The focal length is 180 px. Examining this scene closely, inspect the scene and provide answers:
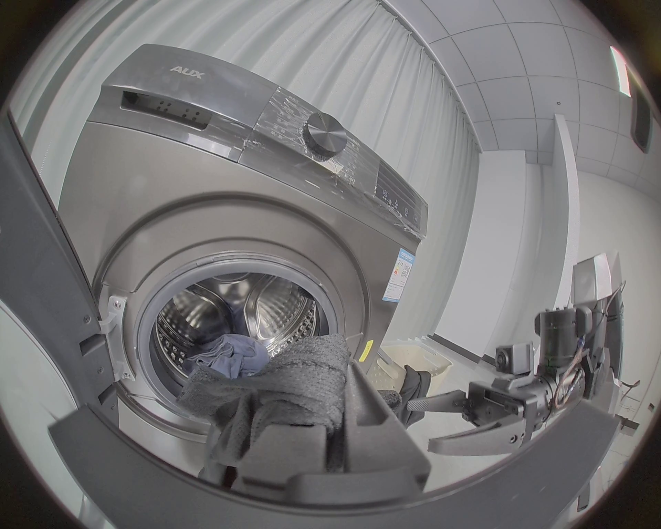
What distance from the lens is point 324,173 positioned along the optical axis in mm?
210

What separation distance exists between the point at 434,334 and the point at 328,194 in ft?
8.54

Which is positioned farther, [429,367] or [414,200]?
[429,367]

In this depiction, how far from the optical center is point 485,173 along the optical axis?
6.349 ft

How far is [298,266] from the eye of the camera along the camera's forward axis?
241 mm

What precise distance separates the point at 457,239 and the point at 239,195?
2.33 metres

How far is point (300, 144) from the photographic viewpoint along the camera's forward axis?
0.18 metres

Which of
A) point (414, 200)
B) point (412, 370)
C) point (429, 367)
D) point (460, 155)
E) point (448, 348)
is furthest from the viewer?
point (448, 348)

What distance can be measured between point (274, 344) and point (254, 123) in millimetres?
620

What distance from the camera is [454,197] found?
1.61 meters

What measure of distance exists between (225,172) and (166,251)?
0.11 meters

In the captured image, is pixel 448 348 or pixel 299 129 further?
pixel 448 348

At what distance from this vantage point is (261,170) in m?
0.17

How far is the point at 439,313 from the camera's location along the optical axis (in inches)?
81.51

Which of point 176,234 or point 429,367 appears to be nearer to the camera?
point 176,234

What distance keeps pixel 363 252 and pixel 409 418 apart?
2.108 ft

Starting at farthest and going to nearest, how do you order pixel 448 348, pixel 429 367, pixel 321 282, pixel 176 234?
pixel 448 348
pixel 429 367
pixel 321 282
pixel 176 234

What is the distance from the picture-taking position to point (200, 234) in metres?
0.17

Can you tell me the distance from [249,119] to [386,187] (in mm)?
221

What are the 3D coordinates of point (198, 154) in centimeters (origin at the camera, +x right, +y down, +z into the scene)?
(-13.3, -11.1, 13.7)

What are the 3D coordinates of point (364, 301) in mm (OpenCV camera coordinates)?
(64, 69, 325)

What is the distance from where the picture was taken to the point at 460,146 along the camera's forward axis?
61.39 inches

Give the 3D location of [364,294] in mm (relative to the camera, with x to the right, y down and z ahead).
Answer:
(63, 56, 320)
